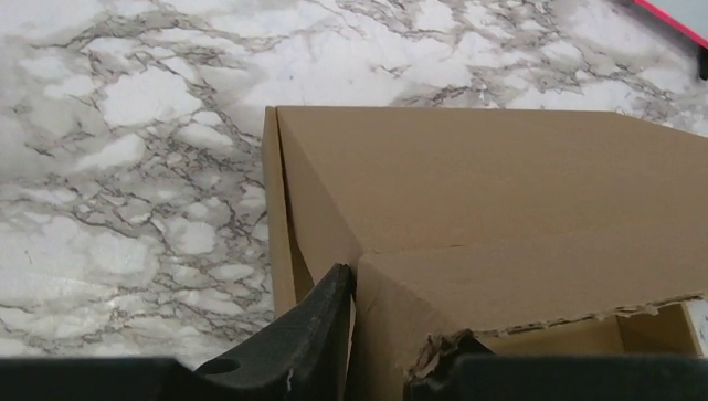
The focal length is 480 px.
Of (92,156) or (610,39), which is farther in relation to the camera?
(610,39)

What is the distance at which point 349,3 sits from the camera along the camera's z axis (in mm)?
381

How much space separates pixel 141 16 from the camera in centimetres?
33.8

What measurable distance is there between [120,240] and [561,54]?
38.6cm

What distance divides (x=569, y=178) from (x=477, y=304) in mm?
130

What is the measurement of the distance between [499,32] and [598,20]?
117 millimetres

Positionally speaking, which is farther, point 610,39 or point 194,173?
point 610,39

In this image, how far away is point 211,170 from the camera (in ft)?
1.065

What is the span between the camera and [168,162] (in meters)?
0.319

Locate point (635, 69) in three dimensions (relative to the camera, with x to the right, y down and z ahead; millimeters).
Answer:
(274, -128, 444)

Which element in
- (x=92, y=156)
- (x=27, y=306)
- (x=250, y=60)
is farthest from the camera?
(x=250, y=60)

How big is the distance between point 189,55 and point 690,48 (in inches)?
19.09

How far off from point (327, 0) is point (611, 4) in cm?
28.8

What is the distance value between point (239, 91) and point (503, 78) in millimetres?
216

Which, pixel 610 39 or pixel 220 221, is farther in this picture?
pixel 610 39

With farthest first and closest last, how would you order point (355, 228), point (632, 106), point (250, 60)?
point (632, 106) → point (250, 60) → point (355, 228)

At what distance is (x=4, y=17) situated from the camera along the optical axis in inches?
12.46

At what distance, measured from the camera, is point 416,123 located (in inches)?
10.92

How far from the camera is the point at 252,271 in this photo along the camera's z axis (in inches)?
12.43

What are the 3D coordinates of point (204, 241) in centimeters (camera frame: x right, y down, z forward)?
(-9.4, 2.6, 31.3)

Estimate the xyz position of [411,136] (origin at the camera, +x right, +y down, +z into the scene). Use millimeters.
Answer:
(30, -33, 249)

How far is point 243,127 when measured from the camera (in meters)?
0.336

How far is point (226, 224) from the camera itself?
1.046 feet
